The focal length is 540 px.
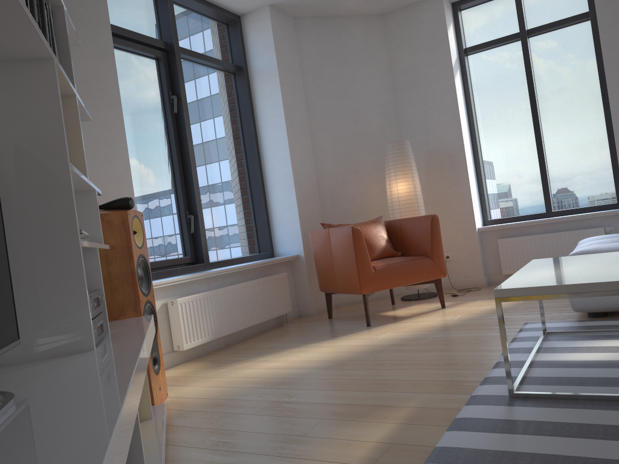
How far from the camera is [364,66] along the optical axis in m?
5.66

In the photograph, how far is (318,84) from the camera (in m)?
5.53

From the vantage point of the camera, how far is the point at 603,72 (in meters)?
5.04

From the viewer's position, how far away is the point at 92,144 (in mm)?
3187

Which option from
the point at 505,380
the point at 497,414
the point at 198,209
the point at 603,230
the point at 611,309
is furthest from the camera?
the point at 603,230

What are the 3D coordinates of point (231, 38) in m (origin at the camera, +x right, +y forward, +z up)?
(-0.77, 5.28, 1.91)

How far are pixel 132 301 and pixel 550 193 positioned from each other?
14.5 ft

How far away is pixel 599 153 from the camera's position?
5209 mm

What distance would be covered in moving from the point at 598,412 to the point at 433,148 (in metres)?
4.00

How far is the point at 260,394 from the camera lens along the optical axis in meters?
2.72

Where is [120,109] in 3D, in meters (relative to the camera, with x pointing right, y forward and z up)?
(-1.20, 3.40, 0.78)

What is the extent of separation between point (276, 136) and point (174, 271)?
177 cm

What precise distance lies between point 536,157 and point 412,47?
1.71m

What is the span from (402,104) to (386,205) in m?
1.09

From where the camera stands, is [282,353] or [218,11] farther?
[218,11]

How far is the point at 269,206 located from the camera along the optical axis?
5246 millimetres

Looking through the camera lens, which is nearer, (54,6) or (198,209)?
(54,6)

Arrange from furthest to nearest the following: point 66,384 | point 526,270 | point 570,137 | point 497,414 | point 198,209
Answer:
point 570,137, point 198,209, point 526,270, point 497,414, point 66,384

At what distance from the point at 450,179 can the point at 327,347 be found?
2659 millimetres

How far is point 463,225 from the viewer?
546cm

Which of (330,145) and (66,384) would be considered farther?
(330,145)

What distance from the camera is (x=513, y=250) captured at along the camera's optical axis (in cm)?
527

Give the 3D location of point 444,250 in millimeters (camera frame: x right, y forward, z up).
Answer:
(1403, 5569, -192)
